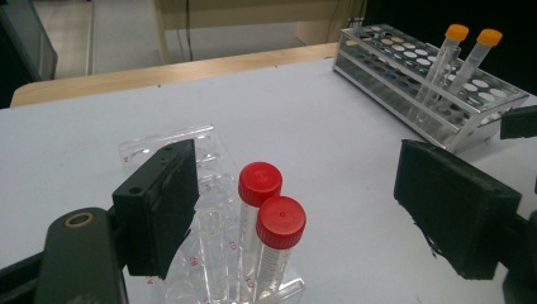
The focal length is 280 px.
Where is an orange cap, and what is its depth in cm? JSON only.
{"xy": [489, 37], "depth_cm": 31.0}
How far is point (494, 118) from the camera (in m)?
0.33
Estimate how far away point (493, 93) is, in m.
0.32
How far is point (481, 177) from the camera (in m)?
0.07
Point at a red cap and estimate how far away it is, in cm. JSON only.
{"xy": [280, 224], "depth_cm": 11.3}
